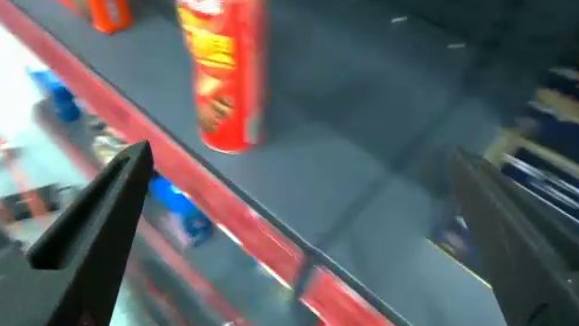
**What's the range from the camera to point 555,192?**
Approx. 24.8cm

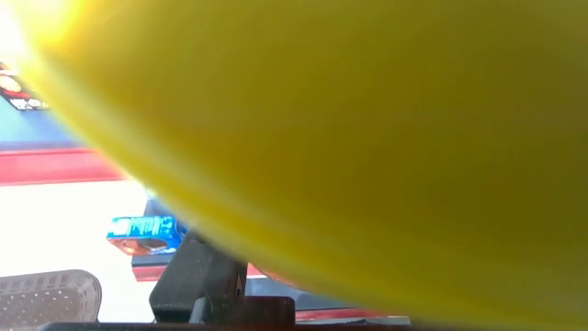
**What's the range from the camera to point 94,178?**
Approx. 30.2cm

